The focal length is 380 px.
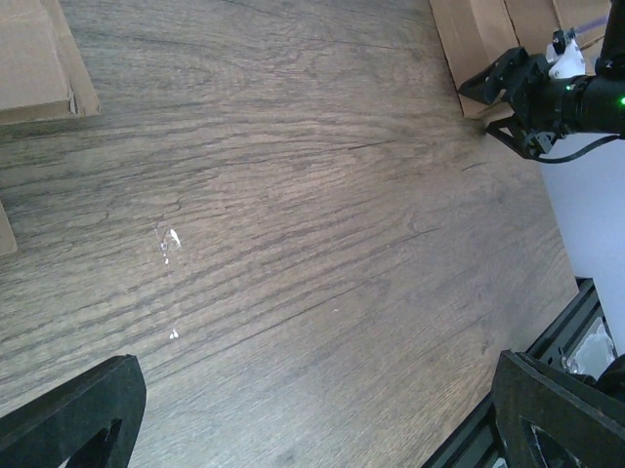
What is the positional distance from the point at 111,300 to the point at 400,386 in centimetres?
25.5

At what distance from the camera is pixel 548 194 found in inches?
24.88

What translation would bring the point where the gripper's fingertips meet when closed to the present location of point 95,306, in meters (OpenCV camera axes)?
(-0.128, 0.005, 0.123)

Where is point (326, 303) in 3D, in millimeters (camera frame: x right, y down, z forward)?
(8, 55, 317)

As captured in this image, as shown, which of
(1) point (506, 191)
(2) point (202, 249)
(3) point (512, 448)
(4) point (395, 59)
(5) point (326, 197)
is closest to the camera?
(3) point (512, 448)

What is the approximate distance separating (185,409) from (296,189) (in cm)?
18.2

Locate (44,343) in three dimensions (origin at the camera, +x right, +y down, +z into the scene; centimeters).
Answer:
(-14.5, 5.7, 20.1)

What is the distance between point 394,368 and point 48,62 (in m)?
0.334

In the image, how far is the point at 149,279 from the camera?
239 mm

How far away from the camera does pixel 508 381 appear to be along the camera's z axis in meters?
0.089

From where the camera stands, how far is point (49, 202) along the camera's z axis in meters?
0.215

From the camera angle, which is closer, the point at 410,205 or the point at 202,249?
the point at 202,249

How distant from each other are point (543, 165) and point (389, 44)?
388 mm

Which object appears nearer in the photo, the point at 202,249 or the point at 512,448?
the point at 512,448

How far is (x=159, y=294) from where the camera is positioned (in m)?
0.241

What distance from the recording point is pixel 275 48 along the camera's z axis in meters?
0.339

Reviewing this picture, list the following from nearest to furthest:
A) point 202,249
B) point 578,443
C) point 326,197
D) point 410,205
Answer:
point 578,443, point 202,249, point 326,197, point 410,205

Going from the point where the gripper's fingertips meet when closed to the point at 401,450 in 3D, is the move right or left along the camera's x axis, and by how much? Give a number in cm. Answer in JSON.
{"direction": "right", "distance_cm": 7.5}

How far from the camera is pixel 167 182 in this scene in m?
0.257

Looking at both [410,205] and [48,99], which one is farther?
[410,205]

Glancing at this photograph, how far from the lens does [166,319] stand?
240 millimetres

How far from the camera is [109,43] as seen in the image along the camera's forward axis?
0.252 metres

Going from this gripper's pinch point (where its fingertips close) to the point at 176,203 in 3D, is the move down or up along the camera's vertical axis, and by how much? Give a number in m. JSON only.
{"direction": "up", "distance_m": 0.058}

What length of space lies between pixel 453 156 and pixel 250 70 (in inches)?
11.08

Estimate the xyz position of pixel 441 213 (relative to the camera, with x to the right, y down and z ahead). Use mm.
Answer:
(144, -28, 439)

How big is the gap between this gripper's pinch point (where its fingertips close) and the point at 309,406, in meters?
0.215

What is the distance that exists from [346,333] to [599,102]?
0.324m
